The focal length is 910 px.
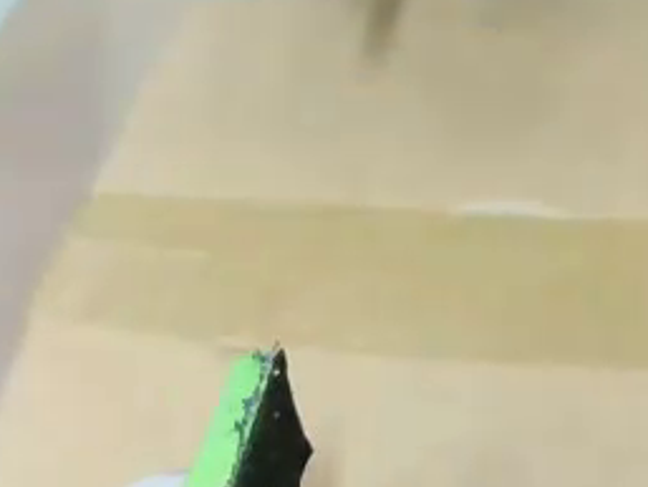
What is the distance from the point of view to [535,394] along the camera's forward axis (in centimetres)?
16.9

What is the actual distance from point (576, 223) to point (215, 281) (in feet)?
0.278

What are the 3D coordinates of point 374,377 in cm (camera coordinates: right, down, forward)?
(0.9, 2.6, 17.9)

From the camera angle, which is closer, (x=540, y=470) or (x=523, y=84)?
(x=540, y=470)

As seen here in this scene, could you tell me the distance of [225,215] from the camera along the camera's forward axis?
0.767 feet

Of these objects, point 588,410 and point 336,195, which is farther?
point 336,195

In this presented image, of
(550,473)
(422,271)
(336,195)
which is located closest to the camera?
(550,473)

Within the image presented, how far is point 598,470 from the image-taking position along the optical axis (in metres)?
0.157

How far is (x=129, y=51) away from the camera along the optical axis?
1.565 ft

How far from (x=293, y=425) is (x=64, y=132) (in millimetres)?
335

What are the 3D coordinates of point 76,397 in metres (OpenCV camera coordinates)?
(-0.054, 0.033, 0.193)

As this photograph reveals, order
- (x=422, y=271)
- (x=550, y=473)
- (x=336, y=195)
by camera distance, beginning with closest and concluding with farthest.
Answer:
(x=550, y=473) < (x=422, y=271) < (x=336, y=195)

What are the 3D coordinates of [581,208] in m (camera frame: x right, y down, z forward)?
(0.060, -0.008, 0.209)

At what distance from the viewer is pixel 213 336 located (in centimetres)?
19.5

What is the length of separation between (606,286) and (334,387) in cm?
5.9

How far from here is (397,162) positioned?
0.231 metres

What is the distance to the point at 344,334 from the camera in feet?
0.615

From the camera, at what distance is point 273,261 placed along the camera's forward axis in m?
0.215

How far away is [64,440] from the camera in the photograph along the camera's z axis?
7.24 inches

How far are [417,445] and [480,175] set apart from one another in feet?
0.257

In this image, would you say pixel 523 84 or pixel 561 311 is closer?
pixel 561 311

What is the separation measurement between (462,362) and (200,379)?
5.3 centimetres

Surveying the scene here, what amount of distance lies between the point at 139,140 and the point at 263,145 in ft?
0.129
